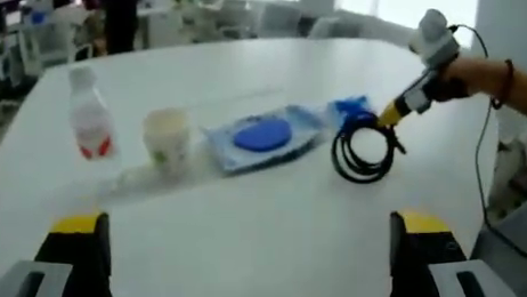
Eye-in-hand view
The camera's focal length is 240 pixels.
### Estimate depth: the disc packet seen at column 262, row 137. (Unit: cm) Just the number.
40.8

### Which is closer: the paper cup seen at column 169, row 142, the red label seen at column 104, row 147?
red label

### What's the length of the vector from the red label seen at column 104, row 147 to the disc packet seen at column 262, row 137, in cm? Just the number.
25.1

